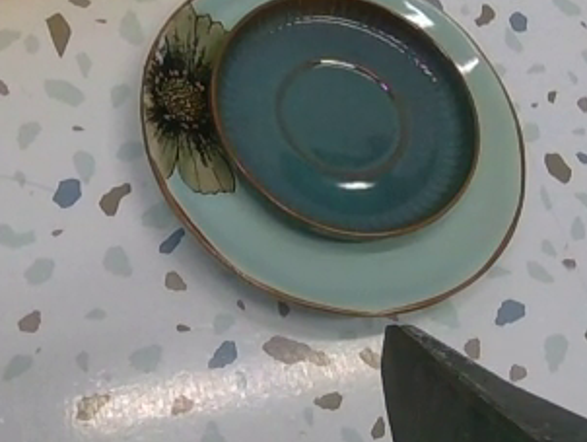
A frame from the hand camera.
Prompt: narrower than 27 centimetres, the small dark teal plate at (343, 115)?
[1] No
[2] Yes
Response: 2

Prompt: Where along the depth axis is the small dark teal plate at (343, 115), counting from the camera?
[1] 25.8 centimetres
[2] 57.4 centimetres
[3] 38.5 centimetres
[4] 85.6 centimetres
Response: 3

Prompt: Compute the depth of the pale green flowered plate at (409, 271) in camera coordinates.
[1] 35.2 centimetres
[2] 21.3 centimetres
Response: 1

